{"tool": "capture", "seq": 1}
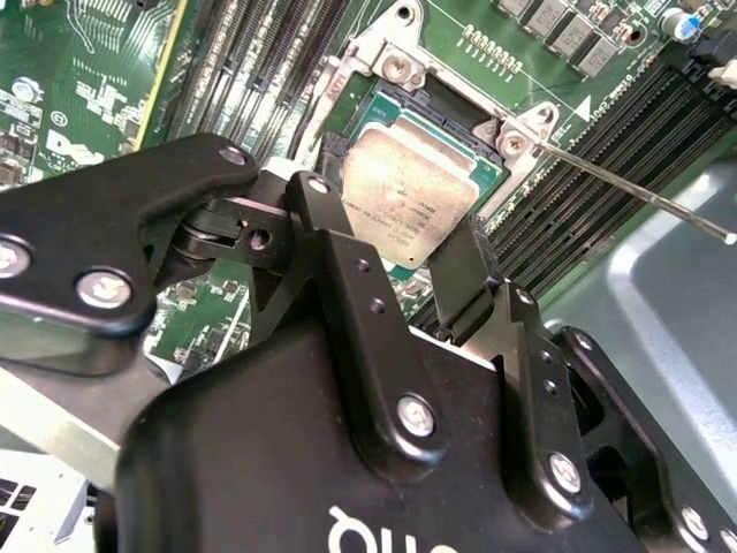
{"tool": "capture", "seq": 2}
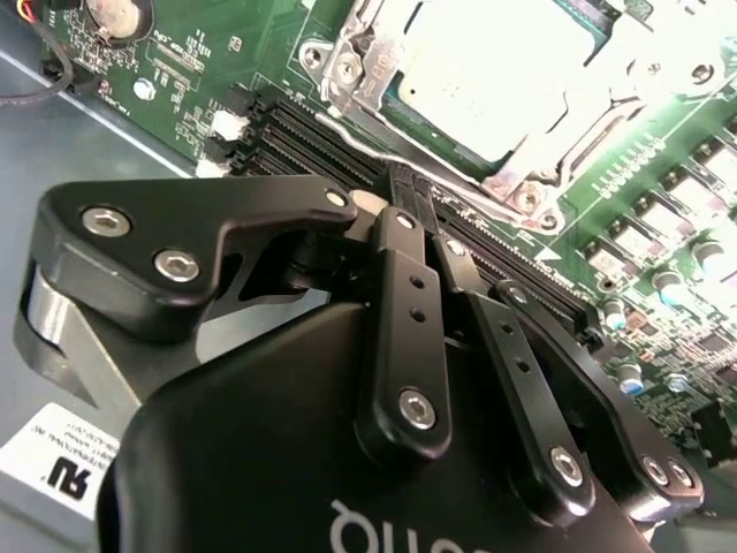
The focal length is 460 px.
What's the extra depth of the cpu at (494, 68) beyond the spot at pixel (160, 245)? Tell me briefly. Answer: The cpu at (494, 68) is 53 millimetres farther back.
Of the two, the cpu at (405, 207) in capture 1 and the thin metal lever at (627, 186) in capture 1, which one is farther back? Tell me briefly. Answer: It's the cpu.
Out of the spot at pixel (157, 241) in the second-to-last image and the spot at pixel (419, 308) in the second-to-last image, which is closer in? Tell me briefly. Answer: The spot at pixel (157, 241) in the second-to-last image is in front.
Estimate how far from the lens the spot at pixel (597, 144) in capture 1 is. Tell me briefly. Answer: 158 millimetres from the camera.
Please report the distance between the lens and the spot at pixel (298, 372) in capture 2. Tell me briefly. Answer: That's 73 millimetres.
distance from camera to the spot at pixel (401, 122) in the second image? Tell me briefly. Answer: About 149 millimetres from the camera.
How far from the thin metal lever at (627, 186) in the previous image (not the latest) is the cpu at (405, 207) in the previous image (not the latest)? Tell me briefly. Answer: Roughly 71 millimetres in a straight line.
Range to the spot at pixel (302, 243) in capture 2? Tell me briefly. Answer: The camera is 112 millimetres from the spot at pixel (302, 243) in capture 2.
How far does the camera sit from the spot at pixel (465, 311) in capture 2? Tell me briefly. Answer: 107 millimetres from the camera.
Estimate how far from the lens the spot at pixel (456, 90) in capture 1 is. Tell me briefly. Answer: About 145 millimetres.
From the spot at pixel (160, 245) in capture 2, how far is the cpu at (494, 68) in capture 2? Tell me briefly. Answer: About 102 millimetres apart.
